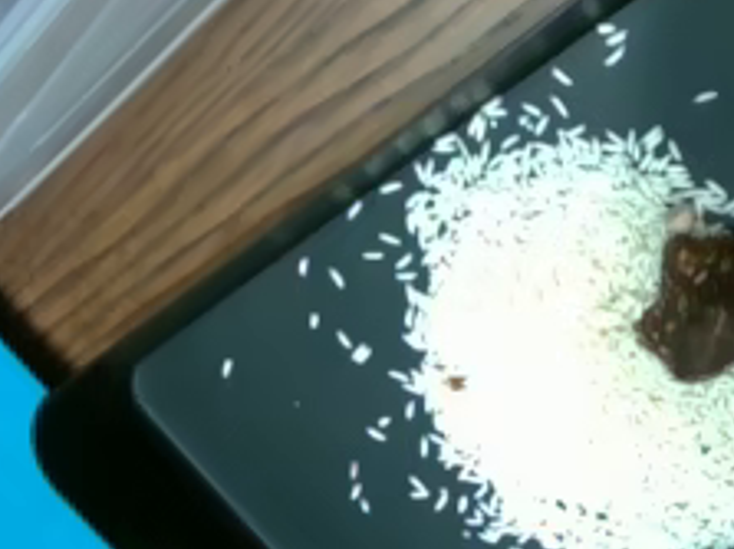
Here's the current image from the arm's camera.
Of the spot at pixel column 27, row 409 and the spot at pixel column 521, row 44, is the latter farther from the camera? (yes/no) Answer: no
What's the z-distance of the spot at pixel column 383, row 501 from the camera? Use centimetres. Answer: 34.8 centimeters, roughly.
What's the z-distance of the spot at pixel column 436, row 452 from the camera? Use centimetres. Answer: Its depth is about 33.5 centimeters.
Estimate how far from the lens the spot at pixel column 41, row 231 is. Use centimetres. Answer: It's about 35.4 centimeters away.
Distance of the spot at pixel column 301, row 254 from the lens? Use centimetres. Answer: Its depth is about 32.5 centimeters.
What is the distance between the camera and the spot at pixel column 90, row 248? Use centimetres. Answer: Approximately 35.0 centimeters.
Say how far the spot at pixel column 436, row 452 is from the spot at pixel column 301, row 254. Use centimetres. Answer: It comes to 7.4 centimeters.
